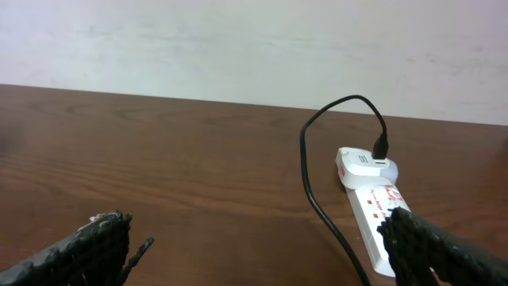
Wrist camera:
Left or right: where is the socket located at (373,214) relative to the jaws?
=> right
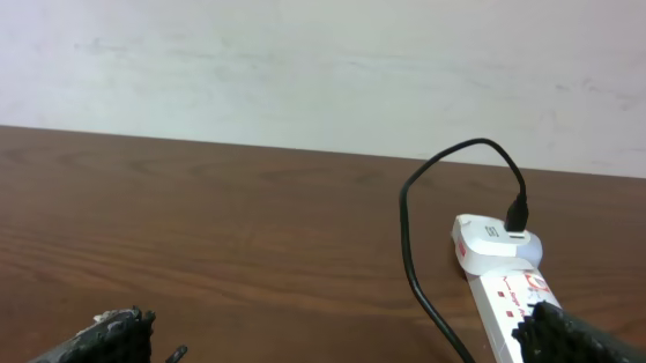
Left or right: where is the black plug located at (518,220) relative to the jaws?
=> right
